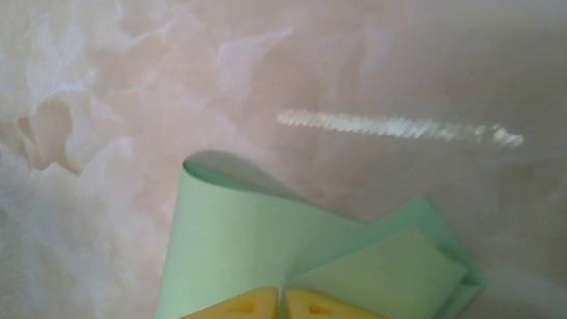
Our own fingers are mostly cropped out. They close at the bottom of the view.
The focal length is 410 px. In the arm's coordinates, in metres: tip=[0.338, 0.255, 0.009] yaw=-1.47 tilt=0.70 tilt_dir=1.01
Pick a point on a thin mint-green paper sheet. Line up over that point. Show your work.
Thin mint-green paper sheet: pixel (242, 237)
Where the gripper would land: (289, 303)
Gap right in the picture ≈ -0.012 m
Gap up in the picture ≈ 0.015 m
Picture right, in the arm's axes = (cos(yaw), sin(yaw)) = (cos(-1.47), sin(-1.47)) = (0.101, -0.995)
Picture up, in the arm's axes = (-sin(yaw), cos(yaw)) = (0.995, 0.101)
Move = gap right × picture right + gap up × picture up = -0.012 × (0.101, -0.995) + 0.015 × (0.995, 0.101) = (0.014, 0.013) m
Target = tip + move = (0.338, 0.255) + (0.014, 0.013) = (0.352, 0.268) m
Distance to move = √(0.014² + 0.013²) = 0.019 m
Lined up before the move (within 0.02 m)? 0.019 < 0.02, so yes
